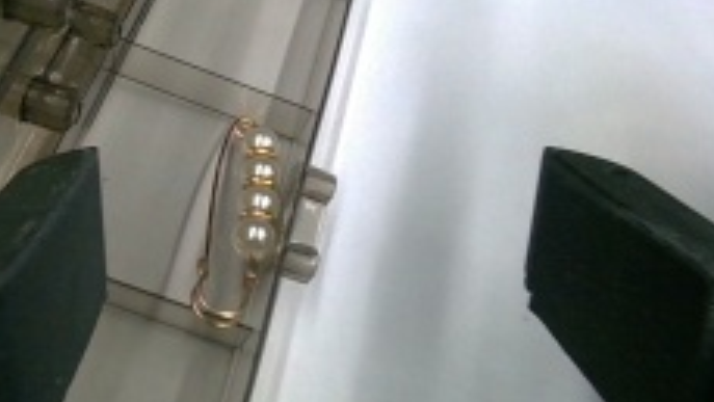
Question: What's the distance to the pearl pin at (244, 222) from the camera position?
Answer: About 19 cm.

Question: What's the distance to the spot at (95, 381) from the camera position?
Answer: About 17 cm.

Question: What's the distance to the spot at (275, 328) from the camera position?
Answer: About 19 cm.

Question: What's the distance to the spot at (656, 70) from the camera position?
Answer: About 29 cm.

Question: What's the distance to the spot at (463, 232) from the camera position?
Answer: About 23 cm.

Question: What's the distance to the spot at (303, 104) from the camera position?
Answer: About 22 cm.

